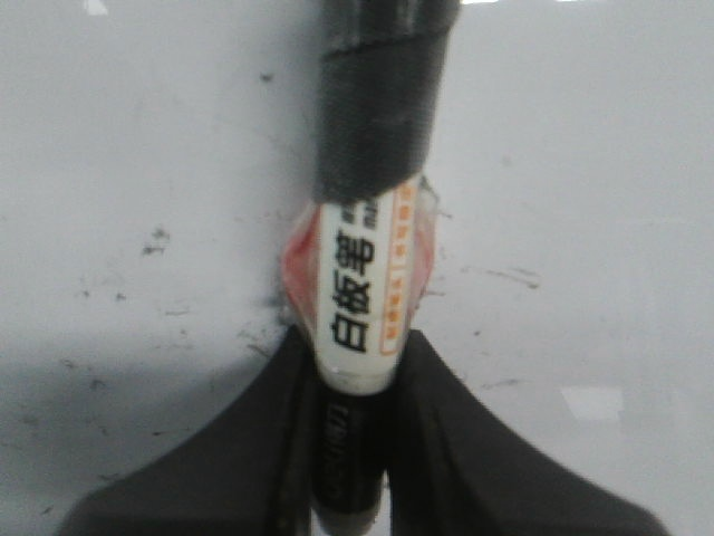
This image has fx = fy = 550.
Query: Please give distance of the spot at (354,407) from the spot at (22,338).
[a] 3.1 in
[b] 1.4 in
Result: a
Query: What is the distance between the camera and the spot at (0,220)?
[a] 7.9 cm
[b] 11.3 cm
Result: b
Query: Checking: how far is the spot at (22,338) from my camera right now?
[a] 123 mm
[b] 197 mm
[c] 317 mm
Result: a
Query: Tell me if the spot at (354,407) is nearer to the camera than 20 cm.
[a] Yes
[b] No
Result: a
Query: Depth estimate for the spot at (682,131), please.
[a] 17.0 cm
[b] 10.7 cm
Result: b
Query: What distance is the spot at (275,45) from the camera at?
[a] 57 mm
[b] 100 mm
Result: b
